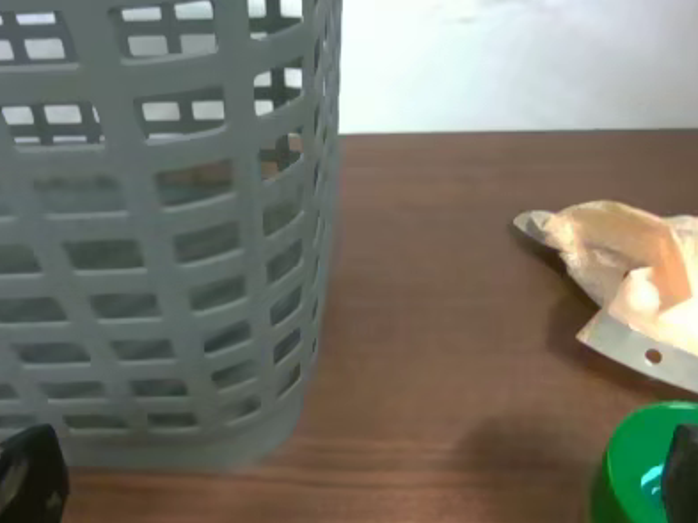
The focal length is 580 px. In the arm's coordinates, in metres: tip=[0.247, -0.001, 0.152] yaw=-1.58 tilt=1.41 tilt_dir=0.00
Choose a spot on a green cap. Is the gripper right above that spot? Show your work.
Green cap: pixel (629, 514)
Where the gripper would land: below the image
Error right in the image ~ 0.073 m
Error up in the image ~ 0.037 m
Image right, in the arm's axes = (cos(yaw), sin(yaw)) = (cos(-1.58), sin(-1.58)) = (-0.009, -1.000)
Image up, in the arm's axes = (-sin(yaw), cos(yaw)) = (1.000, -0.009)
Move = error right * image right + error up * image up = 0.073 * (-0.009, -1.000) + 0.037 * (1.000, -0.009) = (0.036, -0.073) m
Target = tip + move = (0.247, -0.001) + (0.036, -0.073) = (0.283, -0.074) m
Distance to move = sqrt(0.036**2 + (-0.073)**2) = 0.081 m
Lined up (within 0.02 m)? 0.081 >= 0.02, so no
